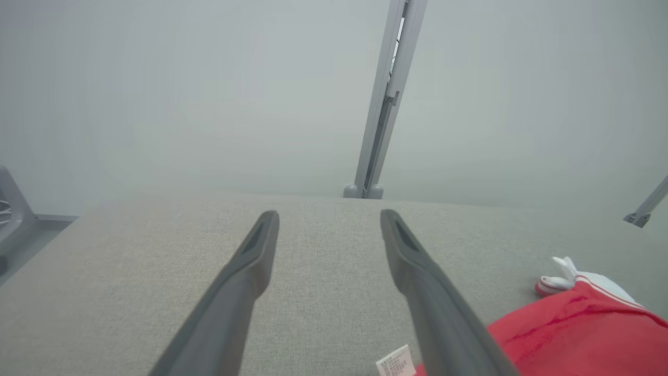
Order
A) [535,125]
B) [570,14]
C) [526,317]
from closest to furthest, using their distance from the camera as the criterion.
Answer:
[526,317] < [570,14] < [535,125]

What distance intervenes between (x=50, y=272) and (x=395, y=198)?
734 millimetres

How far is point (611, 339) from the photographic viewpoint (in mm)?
180

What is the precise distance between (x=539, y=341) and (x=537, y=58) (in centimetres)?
66.7

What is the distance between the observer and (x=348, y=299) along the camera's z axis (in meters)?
0.27

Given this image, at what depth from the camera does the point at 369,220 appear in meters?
0.40

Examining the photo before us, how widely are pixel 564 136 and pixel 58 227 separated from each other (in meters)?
1.53

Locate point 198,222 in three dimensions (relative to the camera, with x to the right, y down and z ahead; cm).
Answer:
(-18.7, 3.0, 35.1)

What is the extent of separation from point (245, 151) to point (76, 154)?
0.43 meters

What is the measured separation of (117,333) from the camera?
0.701ft

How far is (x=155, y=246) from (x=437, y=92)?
25.49 inches

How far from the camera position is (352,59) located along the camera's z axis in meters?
0.56

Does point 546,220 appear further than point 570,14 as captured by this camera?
No

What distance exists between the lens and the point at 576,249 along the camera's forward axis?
39.5cm

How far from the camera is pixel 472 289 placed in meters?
0.29

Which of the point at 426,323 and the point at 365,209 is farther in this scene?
the point at 365,209

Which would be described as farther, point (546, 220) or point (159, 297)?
point (546, 220)

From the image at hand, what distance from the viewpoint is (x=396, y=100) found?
2.050ft

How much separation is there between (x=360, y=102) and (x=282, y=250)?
17.38 inches

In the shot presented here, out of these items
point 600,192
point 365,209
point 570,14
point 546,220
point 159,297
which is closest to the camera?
point 159,297

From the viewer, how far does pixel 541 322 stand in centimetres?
21.0

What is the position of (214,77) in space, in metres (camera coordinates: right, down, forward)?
(-0.264, -0.272, 0.558)

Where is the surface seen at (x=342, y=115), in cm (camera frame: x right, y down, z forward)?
(2.2, -20.8, 63.0)
